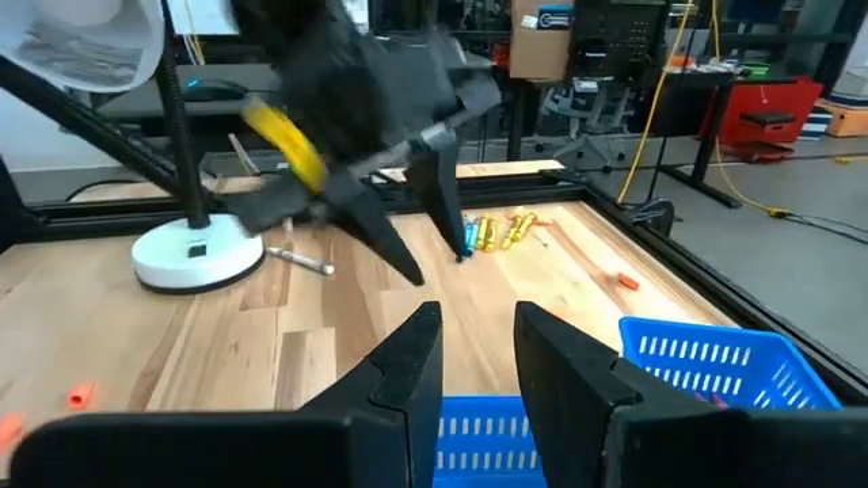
Input: Check whether the blue basket at (737, 363) sits less than 15 centimetres away from the jaw tips.
Output: No.
